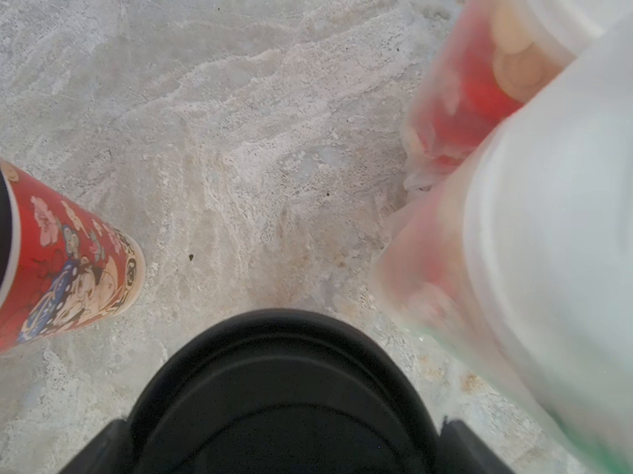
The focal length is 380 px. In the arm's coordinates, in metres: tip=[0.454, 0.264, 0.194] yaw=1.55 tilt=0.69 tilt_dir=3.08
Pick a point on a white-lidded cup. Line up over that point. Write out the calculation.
White-lidded cup: pixel (627, 237)
Where the gripper would land: (296, 441)
Gap right in the picture ≈ 0.063 m
Gap up in the picture ≈ 0.042 m
Picture right, in the arm's axes = (cos(yaw), sin(yaw)) = (cos(1.55), sin(1.55)) = (0.021, 1.000)
Picture up, in the arm's axes = (-sin(yaw), cos(yaw)) = (-1.000, 0.021)
Move = gap right × picture right + gap up × picture up = 0.063 × (0.021, 1.000) + 0.042 × (-1.000, 0.021) = (-0.041, 0.064) m
Goal = tip + move = (0.454, 0.264) + (-0.041, 0.064) = (0.413, 0.328) m
Length of the move = √((-0.041)² + 0.064²) = 0.076 m
Lined up already (within 0.02 m)? 0.076 ≥ 0.02, so no
